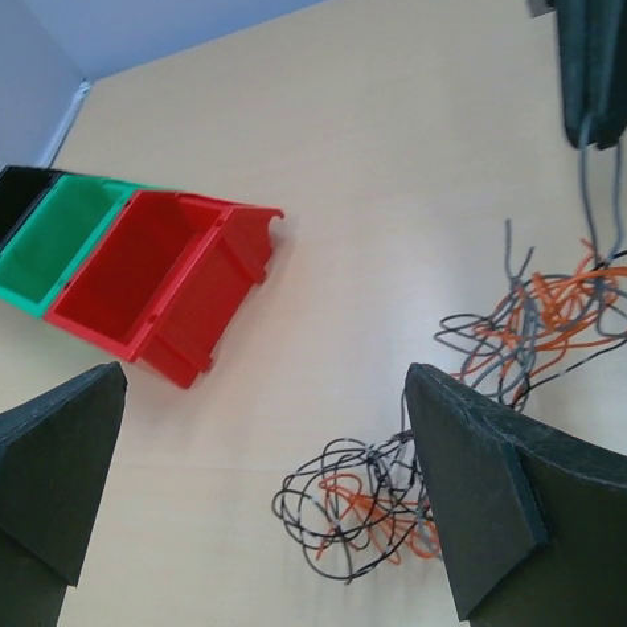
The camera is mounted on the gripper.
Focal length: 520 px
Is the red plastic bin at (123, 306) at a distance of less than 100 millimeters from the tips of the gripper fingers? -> No
